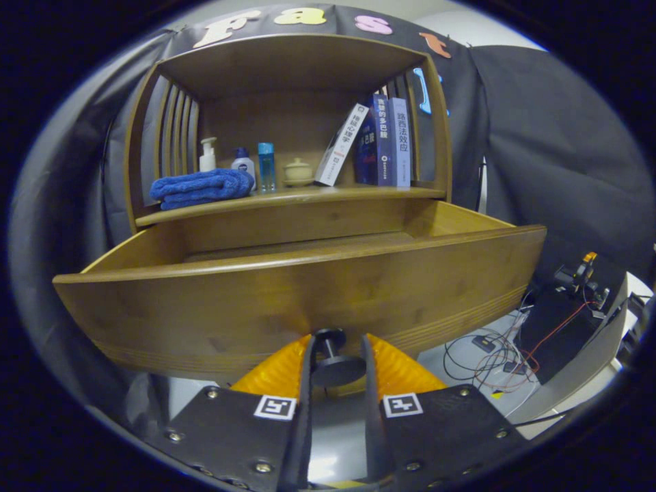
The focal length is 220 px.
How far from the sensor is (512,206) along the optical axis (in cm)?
82.6

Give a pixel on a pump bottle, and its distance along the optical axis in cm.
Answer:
(208,156), 47.0 cm

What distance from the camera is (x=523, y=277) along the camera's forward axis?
18.2cm

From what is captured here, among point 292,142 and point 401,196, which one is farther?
point 292,142

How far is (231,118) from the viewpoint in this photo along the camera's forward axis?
20.13 inches

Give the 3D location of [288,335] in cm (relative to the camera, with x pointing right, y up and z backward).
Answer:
(-2.6, -6.6, -13.3)

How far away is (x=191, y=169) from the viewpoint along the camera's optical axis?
48.9 centimetres

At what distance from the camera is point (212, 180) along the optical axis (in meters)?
0.312

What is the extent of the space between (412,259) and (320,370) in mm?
92

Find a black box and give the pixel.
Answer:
[542,331]

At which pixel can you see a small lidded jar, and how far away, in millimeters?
[298, 171], 517 millimeters

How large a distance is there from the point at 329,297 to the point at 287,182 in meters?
0.468

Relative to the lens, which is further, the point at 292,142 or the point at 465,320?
the point at 292,142

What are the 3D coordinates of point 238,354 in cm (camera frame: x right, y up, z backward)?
(-6.5, -8.7, -13.2)

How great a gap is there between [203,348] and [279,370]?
7.6cm

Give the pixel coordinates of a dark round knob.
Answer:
(335, 365)

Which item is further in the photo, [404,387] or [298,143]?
[298,143]

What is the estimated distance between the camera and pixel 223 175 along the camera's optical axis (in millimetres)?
319

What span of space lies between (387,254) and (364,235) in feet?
1.170

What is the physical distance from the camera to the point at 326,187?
467mm

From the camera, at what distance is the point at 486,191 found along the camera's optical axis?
925mm

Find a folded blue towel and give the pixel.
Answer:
[201,186]

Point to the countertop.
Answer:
(307, 197)
